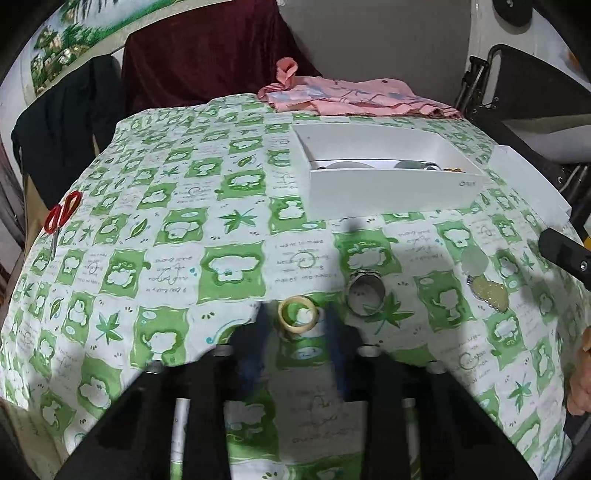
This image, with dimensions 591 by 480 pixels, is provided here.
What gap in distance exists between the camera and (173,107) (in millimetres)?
424

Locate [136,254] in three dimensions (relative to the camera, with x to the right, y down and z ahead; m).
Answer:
(-0.131, 0.002, 0.153)

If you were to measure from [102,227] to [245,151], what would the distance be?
190 millimetres

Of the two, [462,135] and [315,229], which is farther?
[462,135]

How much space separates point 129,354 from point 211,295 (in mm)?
71

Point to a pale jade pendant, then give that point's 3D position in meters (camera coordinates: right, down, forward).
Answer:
(489, 292), at (0.152, 0.032, 0.129)

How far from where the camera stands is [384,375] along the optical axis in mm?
64

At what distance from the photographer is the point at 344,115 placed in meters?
0.338

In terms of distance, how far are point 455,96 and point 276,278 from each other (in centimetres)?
106.4

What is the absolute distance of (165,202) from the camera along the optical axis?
19.4cm

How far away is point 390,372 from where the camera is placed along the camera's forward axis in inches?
2.55

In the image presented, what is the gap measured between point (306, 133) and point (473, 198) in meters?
0.190

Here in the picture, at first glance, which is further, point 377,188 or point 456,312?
point 377,188

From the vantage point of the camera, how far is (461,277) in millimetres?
140

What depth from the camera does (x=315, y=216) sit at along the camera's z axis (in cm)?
17.3

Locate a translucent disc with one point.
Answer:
(475,260)

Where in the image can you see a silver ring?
(366, 292)

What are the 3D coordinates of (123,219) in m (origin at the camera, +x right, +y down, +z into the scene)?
(-0.177, -0.033, 0.182)

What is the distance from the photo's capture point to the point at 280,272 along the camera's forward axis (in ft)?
0.477

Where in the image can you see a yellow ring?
[297, 314]
